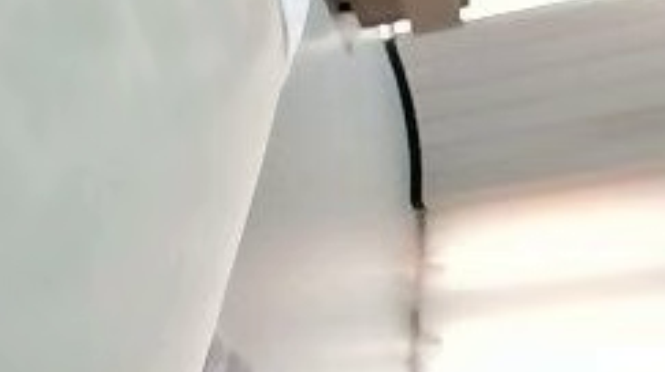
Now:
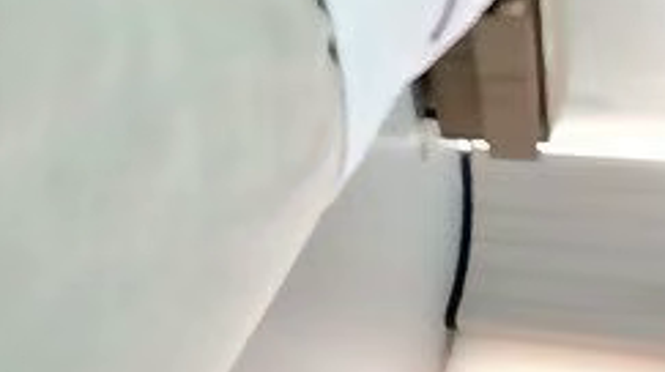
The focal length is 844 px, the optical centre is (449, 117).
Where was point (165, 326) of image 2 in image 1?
[170, 193]
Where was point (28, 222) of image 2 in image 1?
[6, 99]
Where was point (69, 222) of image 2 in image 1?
[47, 96]
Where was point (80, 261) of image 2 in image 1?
[69, 134]
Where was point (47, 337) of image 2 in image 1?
[60, 215]
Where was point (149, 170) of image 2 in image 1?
[109, 36]
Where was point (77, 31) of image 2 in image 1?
out of view
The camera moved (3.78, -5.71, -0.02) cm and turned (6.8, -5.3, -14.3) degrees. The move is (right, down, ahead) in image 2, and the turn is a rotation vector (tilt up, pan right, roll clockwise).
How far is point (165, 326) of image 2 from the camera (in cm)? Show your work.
Same point in image 1: (170, 193)
Lens distortion: small
Corrected for the turn = (170, 193) rotated by (-6.8, 5.3, 14.3) degrees = (228, 230)
Parallax in y = 230 - 326 = -96 px
Pixels from centre = 230 - 117 = 113 px
Depth = (focal length * move down - pixels from centre * move ahead) / parallax = (844 * (-5.71) - 113 * (-0.02)) / (-96) = (-4819.24 - (-2.26)) / (-96) = -4816.98 / (-96) = 50.2 cm
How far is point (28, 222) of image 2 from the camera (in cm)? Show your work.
Same point in image 1: (6, 99)
Lens distortion: small
Corrected for the turn = (6, 99) rotated by (-6.8, 5.3, 14.3) degrees = (107, 102)
Parallax in y = 102 - 222 = -120 px
Pixels from centre = 102 - 117 = -15 px
Depth = (focal length * move down - pixels from centre * move ahead) / parallax = (844 * (-5.71) - (-15) * (-0.02)) / (-120) = (-4819.24 - 0.3) / (-120) = -4819.54 / (-120) = 40.2 cm
